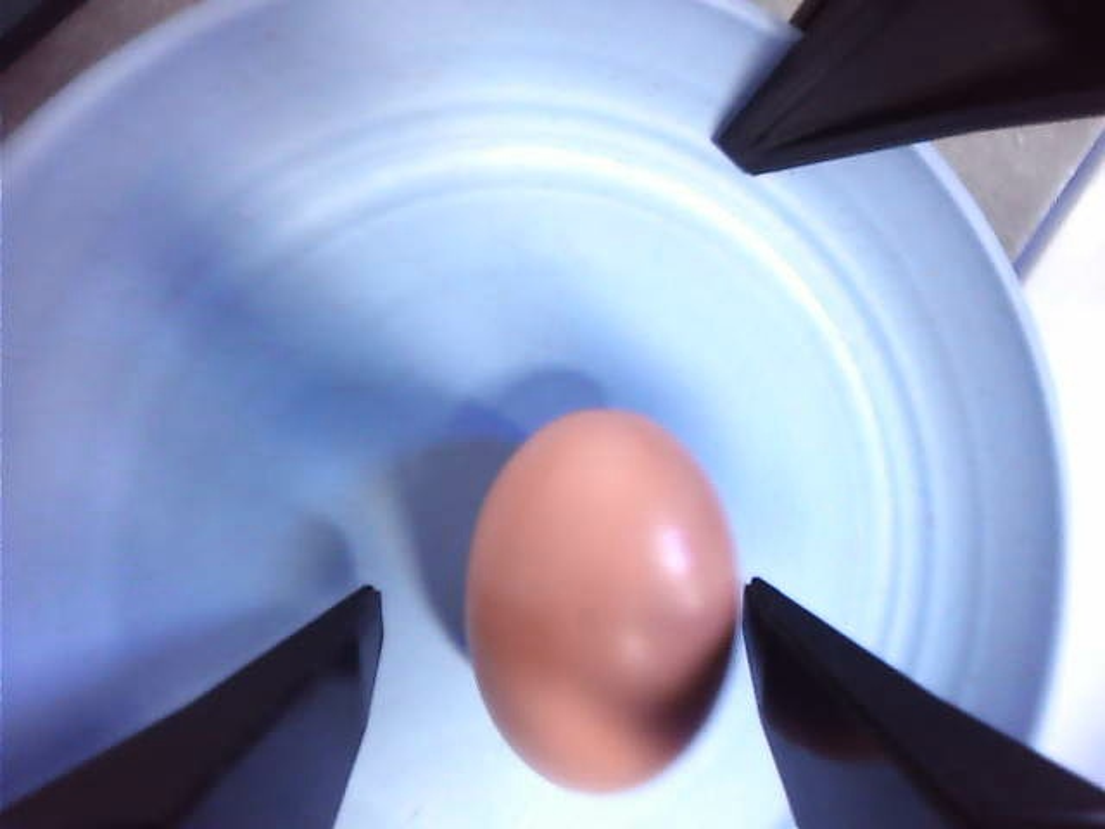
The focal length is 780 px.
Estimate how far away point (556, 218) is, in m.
0.16
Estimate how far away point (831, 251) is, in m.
0.17
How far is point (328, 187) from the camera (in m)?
0.14
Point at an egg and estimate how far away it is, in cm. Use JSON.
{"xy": [605, 596], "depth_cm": 11.6}
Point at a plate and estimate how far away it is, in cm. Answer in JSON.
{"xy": [335, 242], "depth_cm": 14.7}
